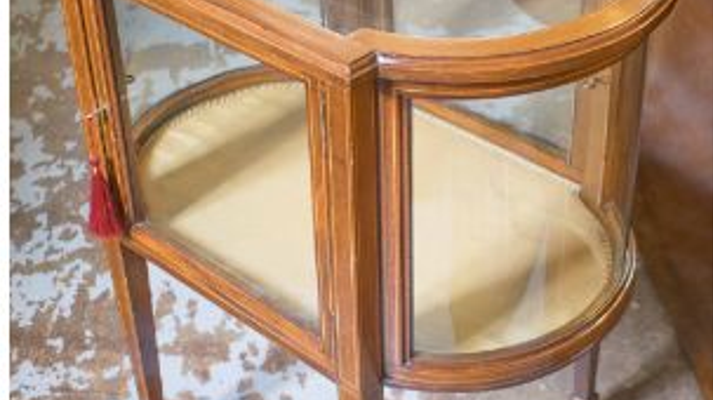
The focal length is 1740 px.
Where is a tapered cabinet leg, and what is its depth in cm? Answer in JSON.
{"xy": [356, 314], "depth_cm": 180.7}
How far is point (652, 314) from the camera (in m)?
2.55
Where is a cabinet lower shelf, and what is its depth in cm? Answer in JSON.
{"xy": [462, 217], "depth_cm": 196.0}
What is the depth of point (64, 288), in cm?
262.9
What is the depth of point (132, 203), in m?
2.05
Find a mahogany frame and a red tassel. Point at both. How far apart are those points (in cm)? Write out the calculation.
Mahogany frame: pixel (351, 132), depth ≈ 169.5 cm
Red tassel: pixel (104, 208), depth ≈ 201.4 cm
Gap in the image plane ≈ 29.7 cm
Depth gap = 201.4 - 169.5 = 31.9 cm
Straight-line distance = √(gap in the image plane² + depth gap²) = √(29.7² + 31.9²) = 43.6 cm
